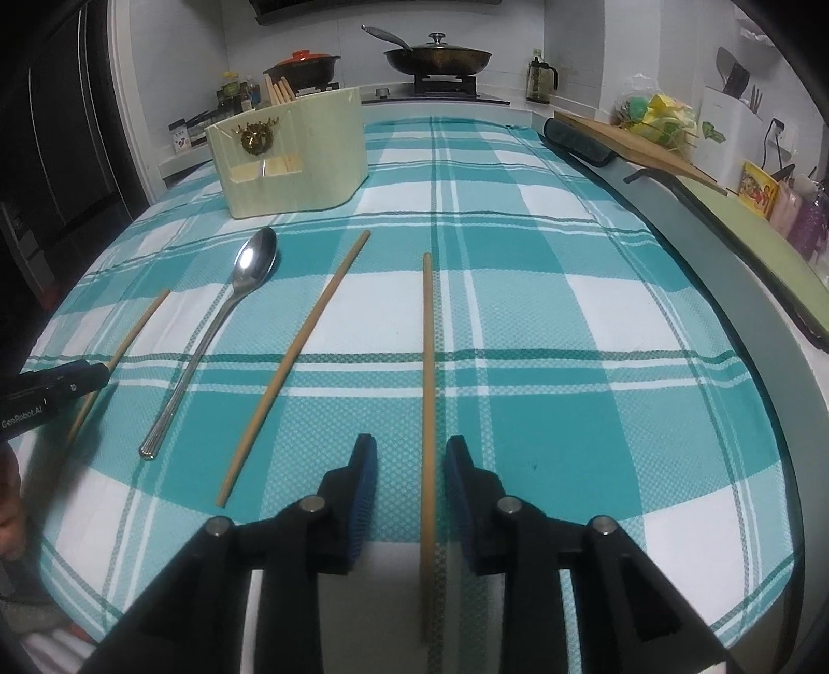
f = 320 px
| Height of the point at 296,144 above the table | 8 cm |
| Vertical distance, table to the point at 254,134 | 10 cm |
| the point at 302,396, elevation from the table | 0 cm |
